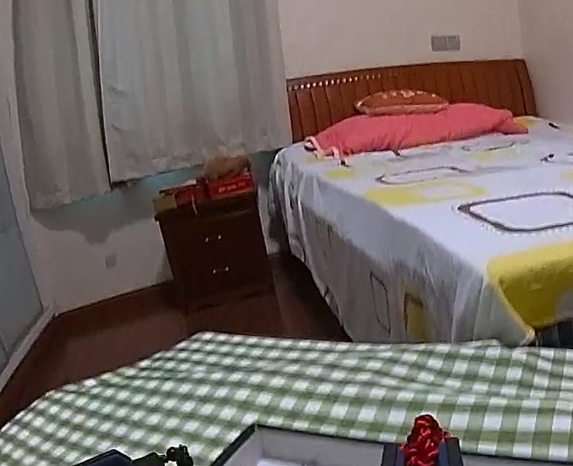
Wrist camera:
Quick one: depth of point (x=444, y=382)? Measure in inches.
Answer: 18.7 inches
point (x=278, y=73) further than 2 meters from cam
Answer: yep
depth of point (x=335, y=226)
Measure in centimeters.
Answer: 127.9 centimeters
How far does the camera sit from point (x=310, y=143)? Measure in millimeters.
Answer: 2357 millimeters
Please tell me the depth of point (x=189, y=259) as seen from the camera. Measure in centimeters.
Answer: 228.7 centimeters
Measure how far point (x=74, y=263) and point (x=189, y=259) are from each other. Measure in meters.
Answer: 0.759 meters
